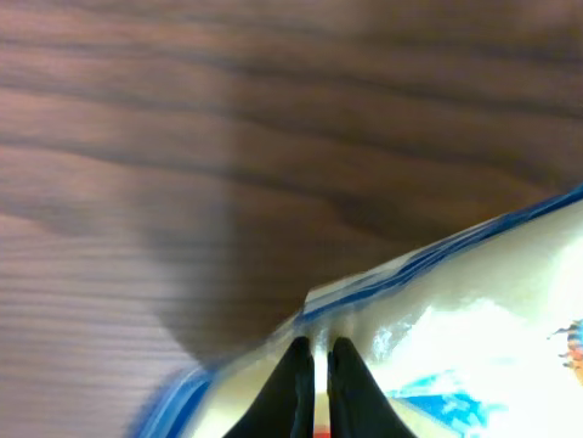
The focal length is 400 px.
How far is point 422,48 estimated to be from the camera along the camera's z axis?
9.1cm

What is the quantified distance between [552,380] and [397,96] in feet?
0.28

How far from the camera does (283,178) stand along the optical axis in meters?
0.10

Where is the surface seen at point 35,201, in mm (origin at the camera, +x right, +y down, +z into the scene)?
(-71, -5, 114)

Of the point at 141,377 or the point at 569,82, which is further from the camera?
the point at 141,377

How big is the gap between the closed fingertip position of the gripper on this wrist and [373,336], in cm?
1.7

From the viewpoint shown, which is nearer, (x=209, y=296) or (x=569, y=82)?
(x=569, y=82)

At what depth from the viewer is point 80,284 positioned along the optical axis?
118mm

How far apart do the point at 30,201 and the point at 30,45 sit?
4.1 centimetres

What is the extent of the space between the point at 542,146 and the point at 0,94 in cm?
13.9

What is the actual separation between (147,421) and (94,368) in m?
0.02

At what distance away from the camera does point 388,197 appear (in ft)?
0.33

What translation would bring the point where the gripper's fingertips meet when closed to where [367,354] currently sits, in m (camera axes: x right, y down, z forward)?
(0.014, 0.001, 0.005)

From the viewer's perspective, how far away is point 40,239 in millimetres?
116

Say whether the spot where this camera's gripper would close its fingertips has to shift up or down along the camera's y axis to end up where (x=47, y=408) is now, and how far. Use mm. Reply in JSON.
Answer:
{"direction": "down", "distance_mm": 27}

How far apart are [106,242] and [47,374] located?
0.164 feet

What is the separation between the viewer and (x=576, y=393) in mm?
102

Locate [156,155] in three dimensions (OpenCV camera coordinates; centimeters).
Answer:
(-3.5, -1.7, 10.6)

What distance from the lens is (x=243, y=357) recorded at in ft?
0.39

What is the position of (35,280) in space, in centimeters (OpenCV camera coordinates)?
(-7.5, 1.8, 12.0)

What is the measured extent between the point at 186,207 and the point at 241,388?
0.05 meters

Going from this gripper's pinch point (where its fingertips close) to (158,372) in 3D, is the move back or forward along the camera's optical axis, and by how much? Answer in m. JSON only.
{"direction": "forward", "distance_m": 0.027}

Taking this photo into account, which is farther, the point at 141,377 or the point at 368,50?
the point at 141,377

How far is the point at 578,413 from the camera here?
0.10 metres

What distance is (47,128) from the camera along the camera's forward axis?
0.355 ft
